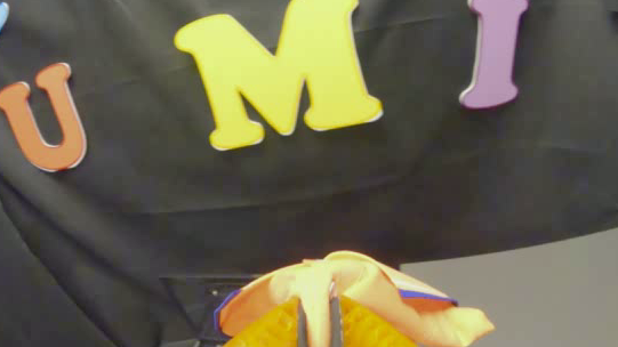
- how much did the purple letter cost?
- i can't tell the price of the purple letter from a photo.
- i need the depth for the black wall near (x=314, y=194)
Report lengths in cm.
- 84.5 cm.
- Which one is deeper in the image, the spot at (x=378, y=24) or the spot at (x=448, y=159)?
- The spot at (x=448, y=159).
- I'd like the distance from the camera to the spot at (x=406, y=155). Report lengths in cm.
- 79.2 cm.
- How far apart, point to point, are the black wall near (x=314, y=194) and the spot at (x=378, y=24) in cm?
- 44.9 cm.
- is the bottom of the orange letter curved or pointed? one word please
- curved
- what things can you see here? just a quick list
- colourful letters, black fabric, a light-coloured cloth, gripper fingers
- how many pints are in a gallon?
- there are 8 pints in a gallon.
